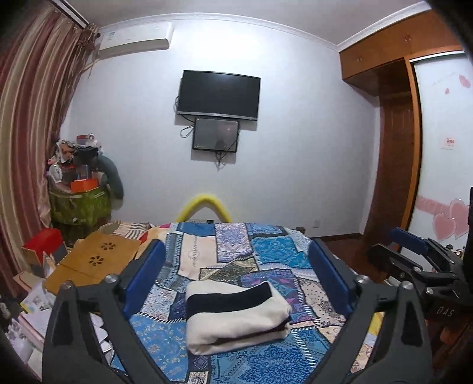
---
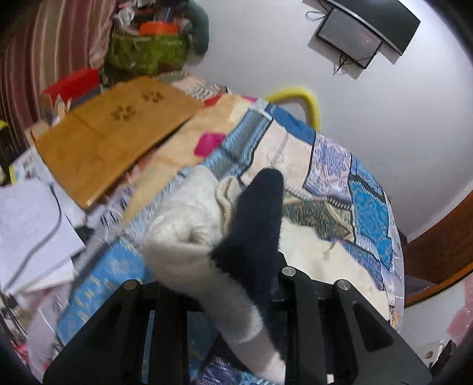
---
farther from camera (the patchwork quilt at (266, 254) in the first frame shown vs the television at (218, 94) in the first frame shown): television
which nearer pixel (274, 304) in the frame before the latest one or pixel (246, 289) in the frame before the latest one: pixel (274, 304) in the frame before the latest one
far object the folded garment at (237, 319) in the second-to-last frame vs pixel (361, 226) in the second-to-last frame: pixel (361, 226) in the second-to-last frame
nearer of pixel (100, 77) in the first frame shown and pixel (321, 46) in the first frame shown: pixel (100, 77) in the first frame shown
